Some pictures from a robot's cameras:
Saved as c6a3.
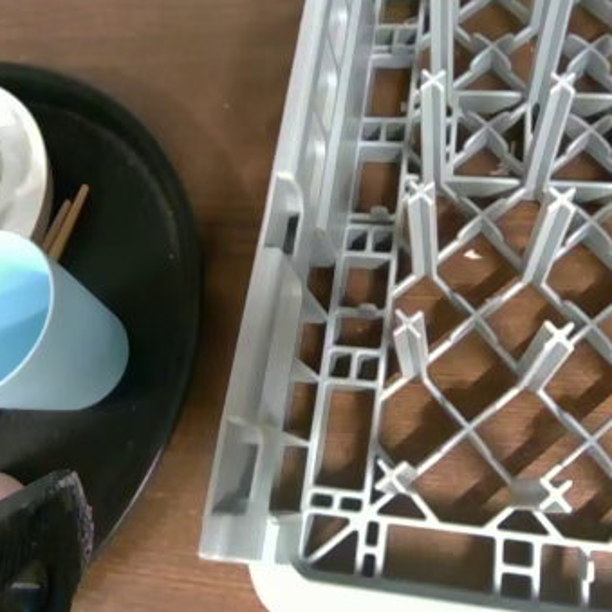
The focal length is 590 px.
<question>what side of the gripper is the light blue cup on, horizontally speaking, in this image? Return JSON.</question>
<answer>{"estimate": "left"}</answer>
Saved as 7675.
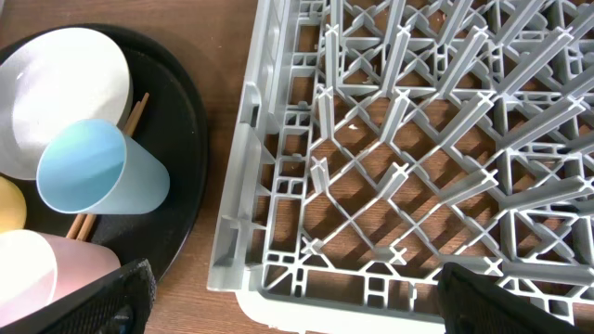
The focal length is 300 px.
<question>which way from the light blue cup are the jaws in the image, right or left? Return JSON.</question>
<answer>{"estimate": "right"}</answer>
